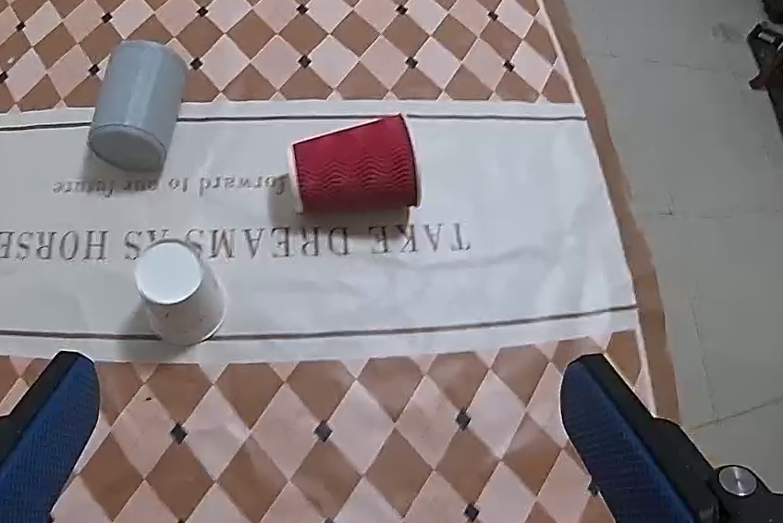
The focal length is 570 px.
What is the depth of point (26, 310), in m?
0.469
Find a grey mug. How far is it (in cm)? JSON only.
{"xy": [137, 105], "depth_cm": 48.7}
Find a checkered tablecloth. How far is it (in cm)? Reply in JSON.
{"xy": [315, 448], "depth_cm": 43.6}
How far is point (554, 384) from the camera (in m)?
0.470
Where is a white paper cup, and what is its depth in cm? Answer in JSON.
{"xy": [178, 291], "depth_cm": 40.3}
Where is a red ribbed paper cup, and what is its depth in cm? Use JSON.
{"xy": [357, 166], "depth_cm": 48.2}
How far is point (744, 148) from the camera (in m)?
1.551
